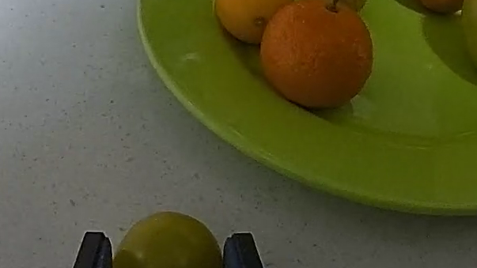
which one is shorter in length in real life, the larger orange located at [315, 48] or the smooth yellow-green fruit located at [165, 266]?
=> the smooth yellow-green fruit
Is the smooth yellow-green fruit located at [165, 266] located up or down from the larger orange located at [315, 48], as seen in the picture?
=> down
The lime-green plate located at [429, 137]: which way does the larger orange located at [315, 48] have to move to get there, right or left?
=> right
